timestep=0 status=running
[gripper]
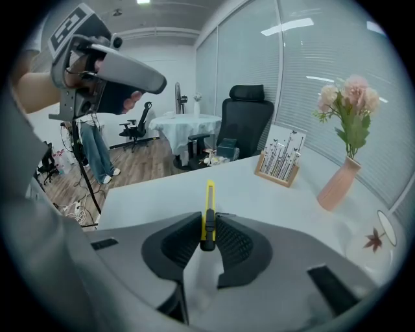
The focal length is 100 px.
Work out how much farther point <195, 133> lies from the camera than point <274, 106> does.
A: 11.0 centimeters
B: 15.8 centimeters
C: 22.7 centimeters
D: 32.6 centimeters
D

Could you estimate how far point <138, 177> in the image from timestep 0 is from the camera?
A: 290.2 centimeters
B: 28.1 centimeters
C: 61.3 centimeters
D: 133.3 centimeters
D

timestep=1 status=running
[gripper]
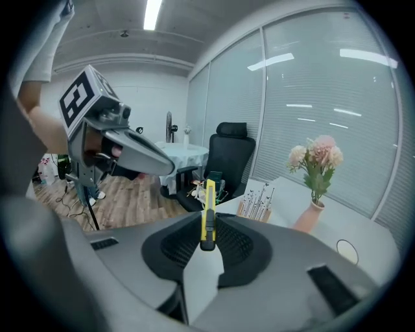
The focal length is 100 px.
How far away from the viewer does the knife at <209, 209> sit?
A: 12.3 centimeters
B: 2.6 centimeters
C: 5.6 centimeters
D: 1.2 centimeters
A

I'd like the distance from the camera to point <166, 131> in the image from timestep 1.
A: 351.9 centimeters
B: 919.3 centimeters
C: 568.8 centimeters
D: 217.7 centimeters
D

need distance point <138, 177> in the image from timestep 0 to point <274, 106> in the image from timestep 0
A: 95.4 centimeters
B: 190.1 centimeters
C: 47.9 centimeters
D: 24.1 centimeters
B

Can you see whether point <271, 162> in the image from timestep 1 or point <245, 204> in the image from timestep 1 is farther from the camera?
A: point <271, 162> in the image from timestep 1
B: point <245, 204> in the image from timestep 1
A

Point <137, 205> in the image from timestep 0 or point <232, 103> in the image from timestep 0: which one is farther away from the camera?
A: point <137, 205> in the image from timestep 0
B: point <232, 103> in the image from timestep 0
B

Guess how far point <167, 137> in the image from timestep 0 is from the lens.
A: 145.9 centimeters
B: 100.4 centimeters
B

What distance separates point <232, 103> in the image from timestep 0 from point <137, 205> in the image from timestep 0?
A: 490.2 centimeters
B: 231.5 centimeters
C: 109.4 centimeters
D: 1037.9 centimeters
C

